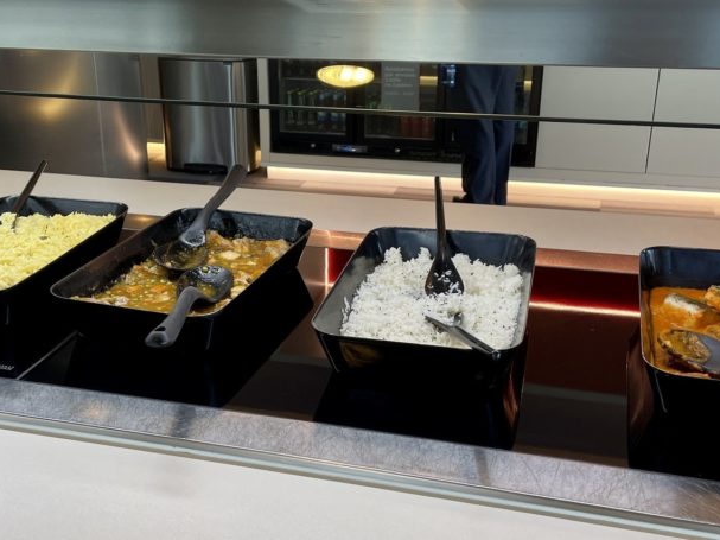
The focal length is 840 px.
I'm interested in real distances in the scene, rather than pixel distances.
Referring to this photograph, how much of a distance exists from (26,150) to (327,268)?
3.26 metres

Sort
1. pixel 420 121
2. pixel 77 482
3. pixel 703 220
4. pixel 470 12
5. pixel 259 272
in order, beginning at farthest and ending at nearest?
1. pixel 420 121
2. pixel 703 220
3. pixel 259 272
4. pixel 77 482
5. pixel 470 12

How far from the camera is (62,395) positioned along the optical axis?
33.7 inches

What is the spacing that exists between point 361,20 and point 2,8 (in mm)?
328

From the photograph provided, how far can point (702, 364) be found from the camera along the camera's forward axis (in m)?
0.79

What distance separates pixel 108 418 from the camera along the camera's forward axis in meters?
0.82

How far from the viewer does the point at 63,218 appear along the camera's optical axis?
114 centimetres

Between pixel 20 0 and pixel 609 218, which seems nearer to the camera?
pixel 20 0

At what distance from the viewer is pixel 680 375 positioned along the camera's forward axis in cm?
74

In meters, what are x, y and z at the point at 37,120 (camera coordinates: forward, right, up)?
(3.85, -1.53, 0.71)

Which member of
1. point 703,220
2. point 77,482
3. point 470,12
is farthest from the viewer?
point 703,220

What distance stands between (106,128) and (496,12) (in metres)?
3.57

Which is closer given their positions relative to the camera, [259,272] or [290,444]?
[290,444]

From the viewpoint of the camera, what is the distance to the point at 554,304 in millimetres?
1064

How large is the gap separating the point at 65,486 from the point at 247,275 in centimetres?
34

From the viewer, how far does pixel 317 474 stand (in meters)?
0.77

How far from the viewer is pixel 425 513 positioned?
743 mm

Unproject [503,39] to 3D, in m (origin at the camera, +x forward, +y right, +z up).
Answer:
(0.65, 0.11, 0.17)

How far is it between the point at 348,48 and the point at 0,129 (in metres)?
3.70

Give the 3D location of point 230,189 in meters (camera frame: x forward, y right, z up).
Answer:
(1.11, -0.17, 0.11)

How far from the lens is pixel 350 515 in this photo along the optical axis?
0.74 metres

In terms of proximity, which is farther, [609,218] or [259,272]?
[609,218]

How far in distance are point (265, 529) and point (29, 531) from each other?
9.0 inches
